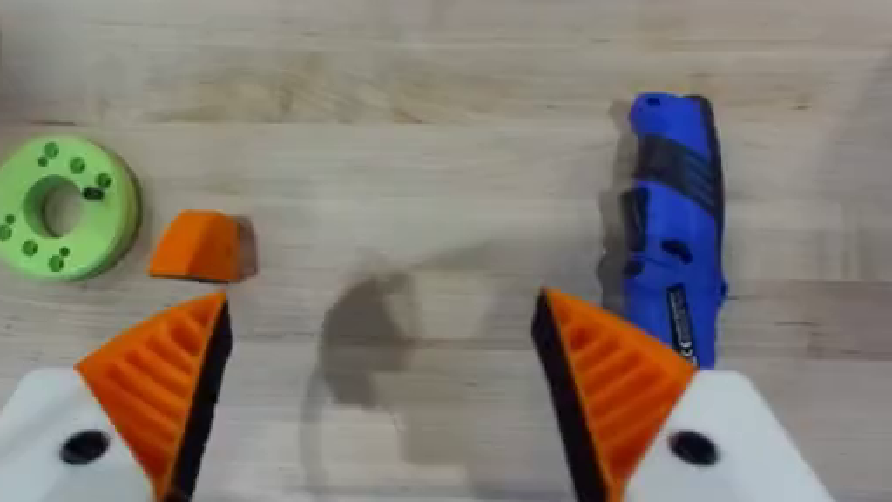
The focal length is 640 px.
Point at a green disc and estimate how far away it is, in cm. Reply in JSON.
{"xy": [58, 161], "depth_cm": 38.4}
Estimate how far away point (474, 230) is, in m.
0.388
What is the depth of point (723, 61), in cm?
38.4
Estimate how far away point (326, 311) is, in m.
0.391
